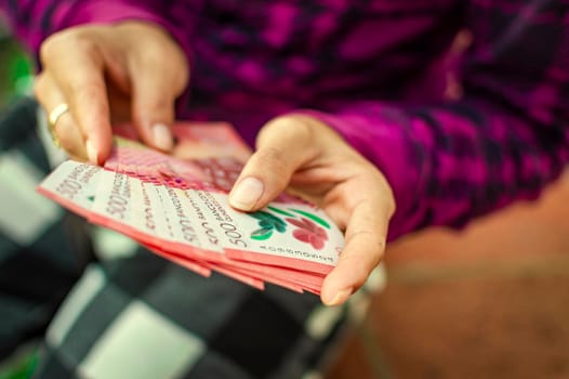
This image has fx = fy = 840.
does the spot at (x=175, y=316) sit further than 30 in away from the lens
No.
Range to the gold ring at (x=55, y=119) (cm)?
About 39.9 cm.
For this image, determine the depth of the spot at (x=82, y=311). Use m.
About 0.522 m.
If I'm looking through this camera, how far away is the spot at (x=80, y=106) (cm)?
About 39.1 cm.
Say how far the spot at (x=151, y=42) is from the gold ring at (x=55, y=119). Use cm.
About 9.0 cm.
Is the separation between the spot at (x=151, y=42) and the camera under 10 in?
No.
